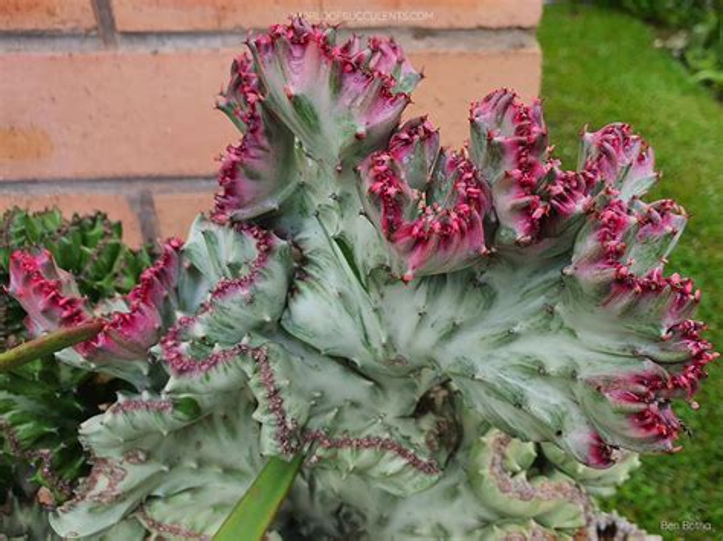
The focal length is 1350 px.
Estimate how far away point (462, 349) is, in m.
0.497
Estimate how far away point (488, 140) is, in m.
0.470
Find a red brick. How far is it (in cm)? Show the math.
Location: (180, 211)
Opposite edges: (159, 223), (212, 194)
Size in the image = √((212 - 159)² + (223 - 194)²) = 60 px
True size ≈ 3.3 cm
Distance = focal length · true size / size in the image = 1350 · 3.3 / 60 = 74.2 cm
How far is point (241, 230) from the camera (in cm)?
51.1
